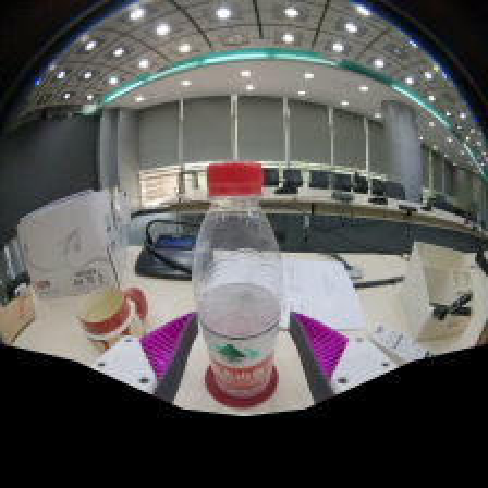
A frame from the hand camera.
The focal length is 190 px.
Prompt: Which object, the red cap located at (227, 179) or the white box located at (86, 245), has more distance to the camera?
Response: The white box.

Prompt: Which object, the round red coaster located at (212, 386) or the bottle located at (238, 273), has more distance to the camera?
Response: The round red coaster.

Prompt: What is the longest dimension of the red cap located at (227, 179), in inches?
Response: 1.2 in.

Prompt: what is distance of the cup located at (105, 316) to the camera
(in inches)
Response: 6.3 in.

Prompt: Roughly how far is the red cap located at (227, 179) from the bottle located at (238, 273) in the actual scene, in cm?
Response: 5.0 cm.

